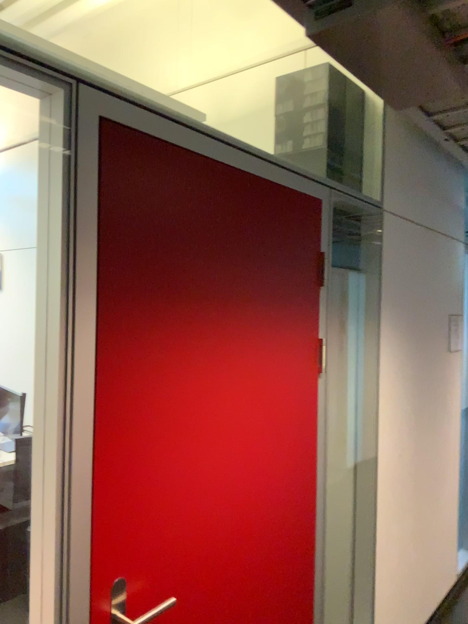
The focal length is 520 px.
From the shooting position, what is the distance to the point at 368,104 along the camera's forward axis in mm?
2256

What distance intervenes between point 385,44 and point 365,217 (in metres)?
1.26

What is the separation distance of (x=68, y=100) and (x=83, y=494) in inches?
31.0

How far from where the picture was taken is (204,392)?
134 centimetres

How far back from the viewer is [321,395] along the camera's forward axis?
1.90m

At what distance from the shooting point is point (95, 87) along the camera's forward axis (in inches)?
41.3

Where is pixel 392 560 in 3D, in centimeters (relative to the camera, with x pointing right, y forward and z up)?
(74, 241, -119)

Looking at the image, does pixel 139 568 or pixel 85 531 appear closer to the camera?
pixel 85 531

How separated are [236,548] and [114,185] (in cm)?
104

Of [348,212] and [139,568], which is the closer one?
[139,568]

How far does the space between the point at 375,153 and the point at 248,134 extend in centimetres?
79

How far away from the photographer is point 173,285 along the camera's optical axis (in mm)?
1235

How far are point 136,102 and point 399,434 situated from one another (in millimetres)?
1973

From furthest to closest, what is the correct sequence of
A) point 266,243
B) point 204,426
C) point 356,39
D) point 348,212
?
point 348,212 → point 266,243 → point 204,426 → point 356,39

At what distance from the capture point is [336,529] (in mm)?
2166

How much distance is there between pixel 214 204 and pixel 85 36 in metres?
2.62

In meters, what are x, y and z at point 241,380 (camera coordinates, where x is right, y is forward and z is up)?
(0.02, 1.47, -0.21)

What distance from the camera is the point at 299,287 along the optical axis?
1.70 m

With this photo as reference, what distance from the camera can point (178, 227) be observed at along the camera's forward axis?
4.09 feet

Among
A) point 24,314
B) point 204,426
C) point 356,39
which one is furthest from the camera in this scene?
point 24,314

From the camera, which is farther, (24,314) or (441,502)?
(24,314)

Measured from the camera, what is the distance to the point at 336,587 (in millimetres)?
2133

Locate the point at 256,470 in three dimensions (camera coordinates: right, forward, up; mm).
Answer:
(68, 1525, -487)
